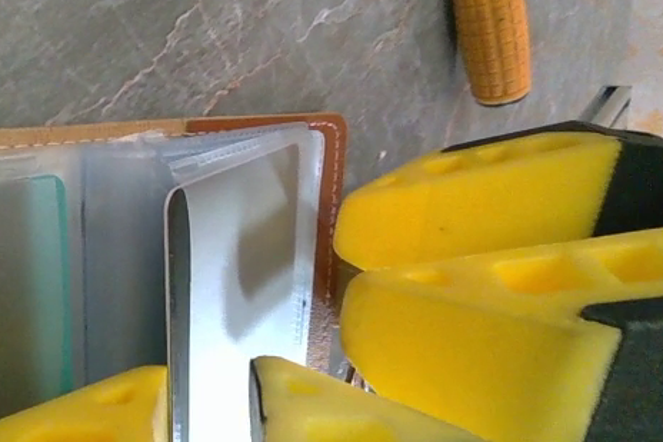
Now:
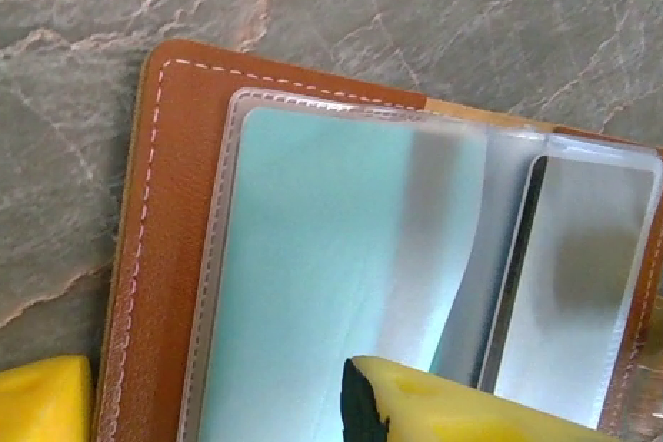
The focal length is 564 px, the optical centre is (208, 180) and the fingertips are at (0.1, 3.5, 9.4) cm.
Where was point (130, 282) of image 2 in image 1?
out of view
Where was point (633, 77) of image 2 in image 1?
[235, 53]
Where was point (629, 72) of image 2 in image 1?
[227, 47]
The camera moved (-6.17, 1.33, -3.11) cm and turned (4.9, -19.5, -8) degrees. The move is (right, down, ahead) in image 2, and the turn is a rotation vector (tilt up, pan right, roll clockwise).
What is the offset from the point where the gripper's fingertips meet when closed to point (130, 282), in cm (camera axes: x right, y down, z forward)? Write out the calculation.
Match in image 1: out of view, so can't triangulate
Depth: about 8.8 cm
Right of the camera = (x - centre x) * depth / focal length = (130 - 208) * 8.8 / 564 = -1.2 cm
Down from the camera = (y - centre y) * depth / focal length = (282 - 180) * 8.8 / 564 = 1.6 cm
Offset = (right, down, depth) - fingertips = (-1.2, 1.6, 8.8) - (0.1, 3.5, 9.4) = (-1.3, -1.9, -0.6) cm
Between the fingers? no
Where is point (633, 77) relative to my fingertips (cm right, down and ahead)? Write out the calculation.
Match in image 1: (235, 53)
Lens distortion: small
With the camera's turn undone = (235, 53) rotated by (-4.9, 19.5, 8) degrees = (452, 114)
Parallax in x = 452 - 633 = -181 px
Pixels from centre = 452 - 208 = 244 px
Depth = (focal length * move right - pixels from centre * move ahead) / parallax = (564 * (-6.17) - 244 * (-3.11)) / (-181) = (-3479.88 - (-758.84)) / (-181) = -2721.04 / (-181) = 15.0 cm
Right of the camera: about 11.5 cm
Down from the camera: about -2.8 cm
Offset = (right, down, depth) - fingertips = (11.5, -2.8, 15.0) - (0.1, 3.5, 9.4) = (11.4, -6.3, 5.6) cm
Between the fingers? no
